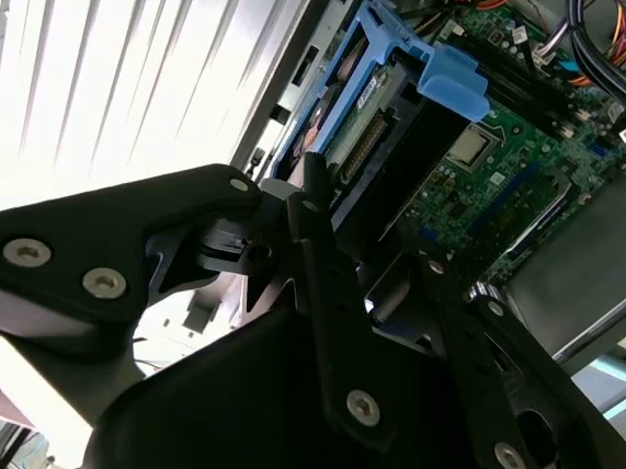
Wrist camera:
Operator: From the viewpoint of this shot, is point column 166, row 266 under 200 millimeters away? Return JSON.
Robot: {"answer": true}
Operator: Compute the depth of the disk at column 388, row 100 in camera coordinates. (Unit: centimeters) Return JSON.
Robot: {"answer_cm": 12.5}
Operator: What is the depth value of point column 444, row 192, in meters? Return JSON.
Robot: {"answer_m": 0.476}
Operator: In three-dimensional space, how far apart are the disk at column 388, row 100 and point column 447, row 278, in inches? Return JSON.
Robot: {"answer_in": 2.1}
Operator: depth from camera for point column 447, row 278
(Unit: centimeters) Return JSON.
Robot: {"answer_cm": 12.0}
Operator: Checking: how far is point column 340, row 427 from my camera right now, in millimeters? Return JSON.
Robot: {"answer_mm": 62}
